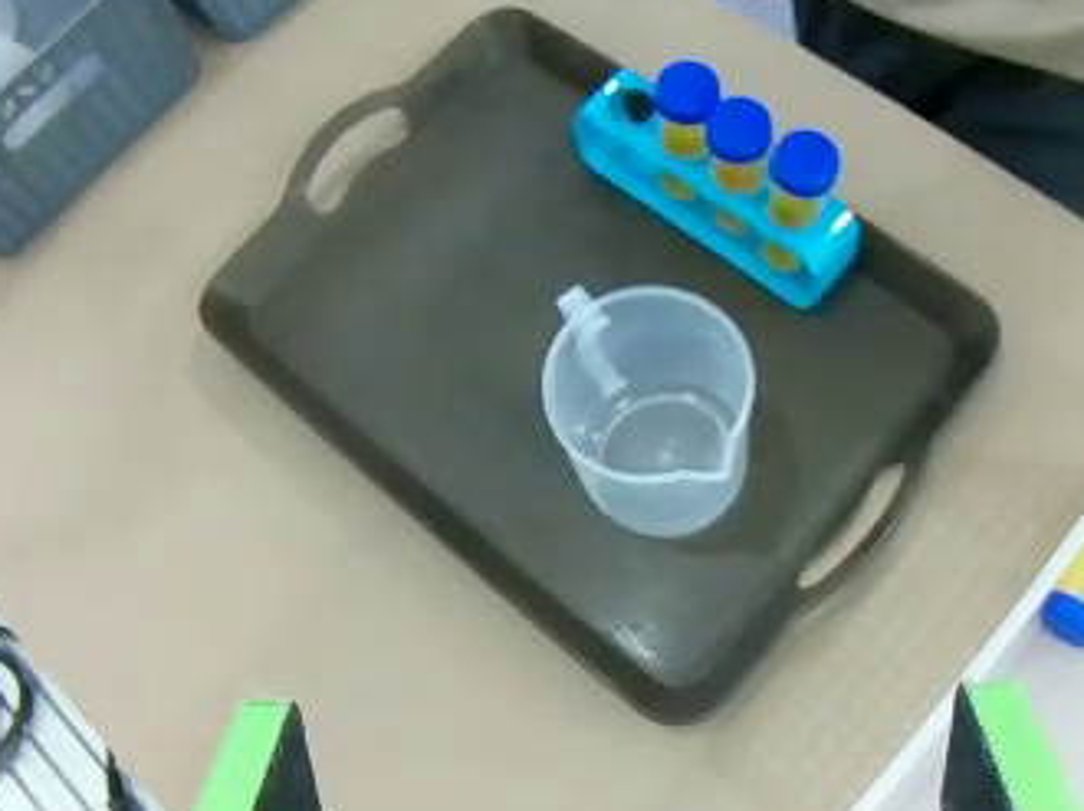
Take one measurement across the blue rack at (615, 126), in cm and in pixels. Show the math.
Physical span ≈ 17.4 cm
Opposite edges: (589, 101), (842, 272)
Span in pixels = √((842 − 589)² + (272 − 101)²) = 305 px
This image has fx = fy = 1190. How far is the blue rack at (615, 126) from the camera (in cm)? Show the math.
Depth = focal length × physical span / span in pixels = 1190 × 17.4 / 305 = 67.9 cm
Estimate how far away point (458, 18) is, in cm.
78.5
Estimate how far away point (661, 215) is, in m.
0.70
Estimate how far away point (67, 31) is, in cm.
66.2
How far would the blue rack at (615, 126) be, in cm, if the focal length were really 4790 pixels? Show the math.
Depth = focal length × physical span / span in pixels = 4790 × 17.4 / 305 = 273.3 cm
